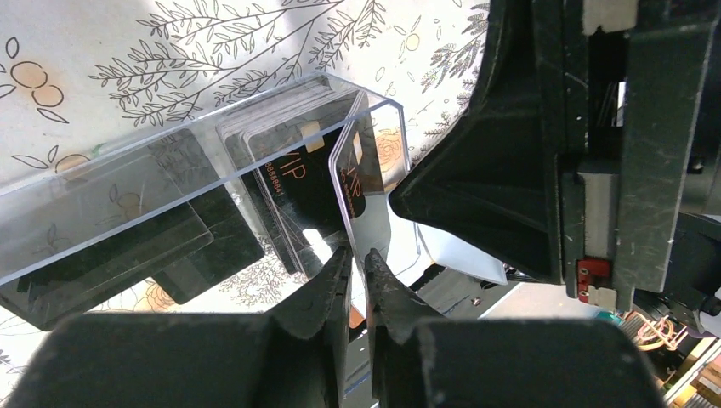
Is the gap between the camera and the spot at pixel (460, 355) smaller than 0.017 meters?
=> No
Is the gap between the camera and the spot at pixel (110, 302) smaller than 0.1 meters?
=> No
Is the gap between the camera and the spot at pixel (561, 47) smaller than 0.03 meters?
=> No
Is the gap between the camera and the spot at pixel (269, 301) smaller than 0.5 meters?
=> Yes
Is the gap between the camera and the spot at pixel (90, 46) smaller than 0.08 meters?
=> No
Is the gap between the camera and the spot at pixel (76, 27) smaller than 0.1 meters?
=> No
